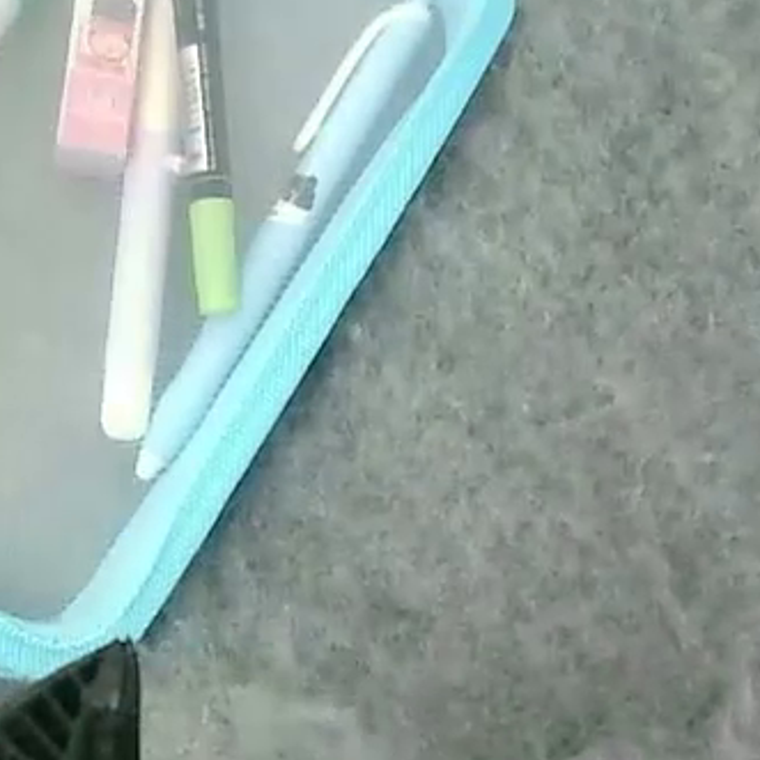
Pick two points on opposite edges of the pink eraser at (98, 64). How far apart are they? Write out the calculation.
Actual size ≈ 1.5 cm
Edge pixels: (66, 61), (133, 68)
Size in pixels = sqrt((133 - 66)^2 + (68 - 61)^2) = 67 px
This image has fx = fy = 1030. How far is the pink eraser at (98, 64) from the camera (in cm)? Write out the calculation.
Depth = focal length * actual size / size in pixels = 1030 * 1.5 / 67 = 23.1 cm
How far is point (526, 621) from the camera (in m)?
0.258
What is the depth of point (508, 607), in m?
0.258
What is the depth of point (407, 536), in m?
0.254
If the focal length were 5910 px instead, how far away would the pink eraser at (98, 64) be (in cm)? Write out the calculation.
Depth = focal length * actual size / size in pixels = 5910 * 1.5 / 67 = 132.3 cm
